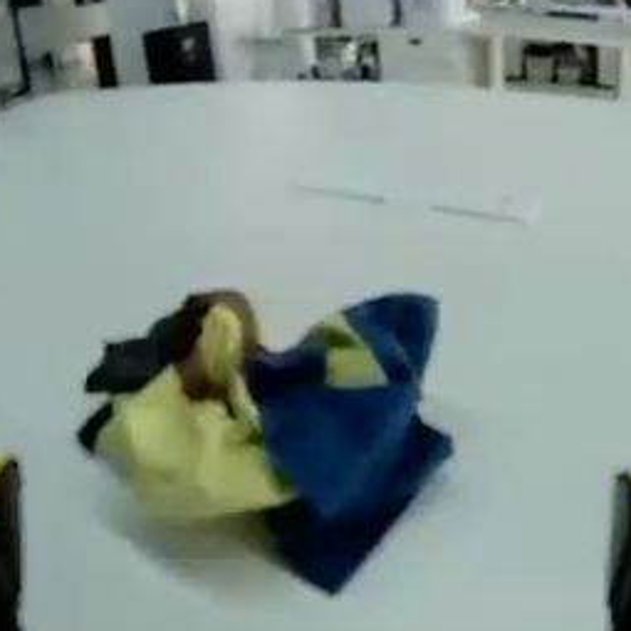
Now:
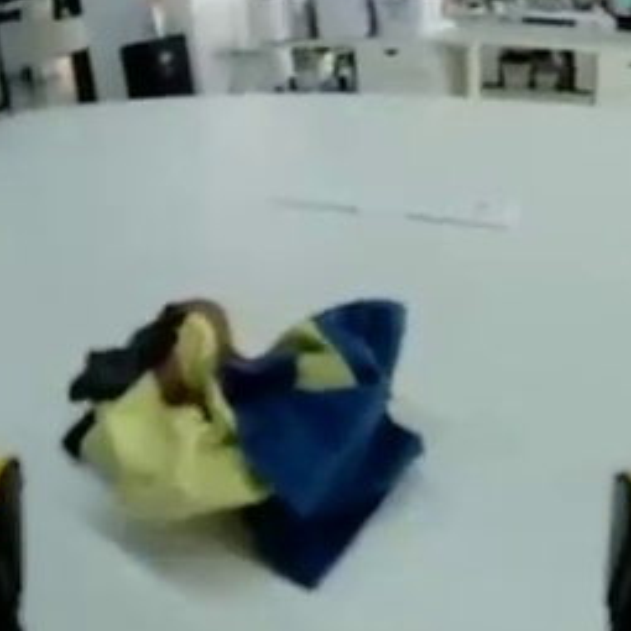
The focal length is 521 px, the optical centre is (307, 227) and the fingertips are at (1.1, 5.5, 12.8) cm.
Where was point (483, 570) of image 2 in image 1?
[509, 575]
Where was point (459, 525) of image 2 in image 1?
[483, 529]
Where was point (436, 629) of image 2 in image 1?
out of view
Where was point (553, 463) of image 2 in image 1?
[570, 464]
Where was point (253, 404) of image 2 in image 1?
[279, 399]
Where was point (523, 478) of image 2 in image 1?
[550, 481]
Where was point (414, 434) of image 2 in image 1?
[444, 435]
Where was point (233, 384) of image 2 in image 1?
[259, 379]
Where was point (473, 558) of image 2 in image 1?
[499, 563]
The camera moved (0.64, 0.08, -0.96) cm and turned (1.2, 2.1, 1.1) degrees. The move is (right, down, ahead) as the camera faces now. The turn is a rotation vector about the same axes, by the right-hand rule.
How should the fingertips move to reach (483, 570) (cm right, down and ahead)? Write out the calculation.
In image 1: (509, 575)
Lens distortion: too large to triangulate
Depth by eye ≈ 19.2 cm
Right of the camera ≈ 8.1 cm
Down from the camera ≈ 15.8 cm
Offset = (right, down, depth) − fingertips = (8.1, 15.8, 19.2) − (1.1, 5.5, 12.8) = (7.0, 10.3, 6.4) cm
Between the fingers? no
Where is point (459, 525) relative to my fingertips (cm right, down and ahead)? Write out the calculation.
In image 1: (483, 529)
Lens distortion: too large to triangulate
Depth by eye ≈ 21.8 cm
Right of the camera ≈ 7.5 cm
Down from the camera ≈ 14.7 cm
Offset = (right, down, depth) − fingertips = (7.5, 14.7, 21.8) − (1.1, 5.5, 12.8) = (6.4, 9.2, 9.0) cm
Between the fingers? no
